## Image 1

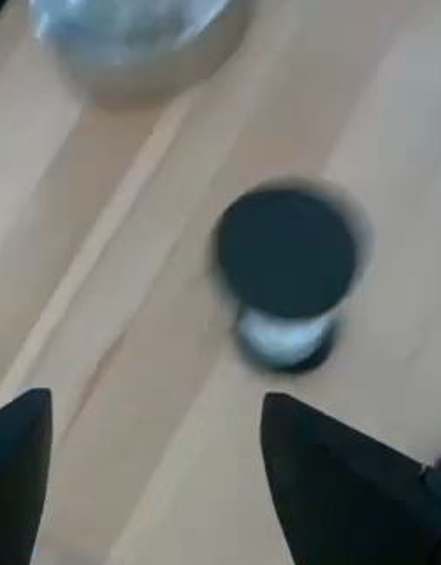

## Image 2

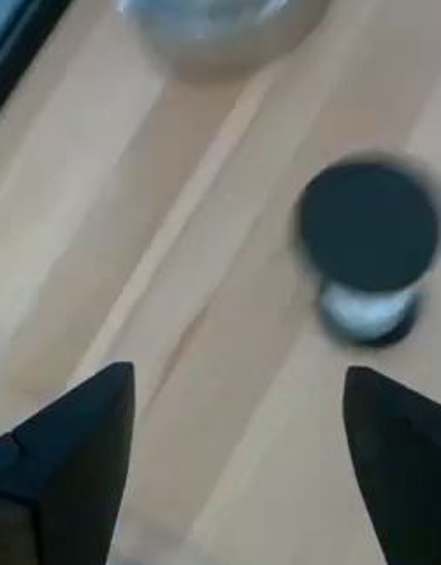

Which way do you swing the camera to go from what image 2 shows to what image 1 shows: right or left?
Right
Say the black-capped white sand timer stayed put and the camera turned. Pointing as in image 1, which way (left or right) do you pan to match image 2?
Left
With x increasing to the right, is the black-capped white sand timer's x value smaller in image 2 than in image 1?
No
